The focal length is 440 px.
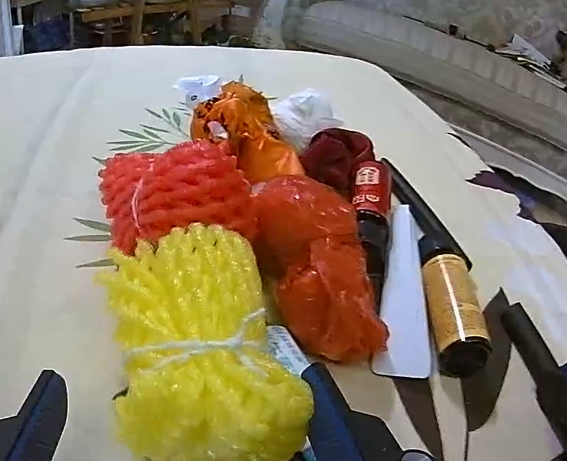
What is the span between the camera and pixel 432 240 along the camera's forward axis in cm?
20.8

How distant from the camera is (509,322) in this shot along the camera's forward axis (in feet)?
0.634

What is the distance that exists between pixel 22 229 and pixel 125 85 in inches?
7.57

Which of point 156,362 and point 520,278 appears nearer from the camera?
point 156,362

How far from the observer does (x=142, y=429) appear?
0.332 ft

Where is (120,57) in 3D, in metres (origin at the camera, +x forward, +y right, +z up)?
(0.392, -0.152, 0.176)

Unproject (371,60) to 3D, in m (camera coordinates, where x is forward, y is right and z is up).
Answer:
(1.608, 0.365, 0.653)

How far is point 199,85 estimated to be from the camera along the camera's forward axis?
0.820ft

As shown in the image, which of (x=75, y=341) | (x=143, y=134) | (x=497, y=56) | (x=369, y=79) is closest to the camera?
(x=75, y=341)

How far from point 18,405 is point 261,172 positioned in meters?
0.148

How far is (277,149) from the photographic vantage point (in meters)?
0.226

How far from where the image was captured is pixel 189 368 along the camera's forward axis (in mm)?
101

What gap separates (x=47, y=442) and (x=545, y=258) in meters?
0.282

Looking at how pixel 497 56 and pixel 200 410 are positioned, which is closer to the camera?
pixel 200 410

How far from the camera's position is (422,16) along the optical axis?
194.4 centimetres

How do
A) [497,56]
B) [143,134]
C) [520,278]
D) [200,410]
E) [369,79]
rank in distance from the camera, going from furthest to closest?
[497,56]
[369,79]
[143,134]
[520,278]
[200,410]

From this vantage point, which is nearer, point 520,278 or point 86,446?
point 86,446

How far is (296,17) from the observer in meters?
1.650

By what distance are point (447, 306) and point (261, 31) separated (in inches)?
69.77

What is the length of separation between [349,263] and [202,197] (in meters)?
0.056

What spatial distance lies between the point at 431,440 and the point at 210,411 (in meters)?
0.093

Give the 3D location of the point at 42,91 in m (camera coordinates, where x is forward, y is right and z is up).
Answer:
(0.312, -0.192, 0.120)

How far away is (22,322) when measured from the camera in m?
0.145
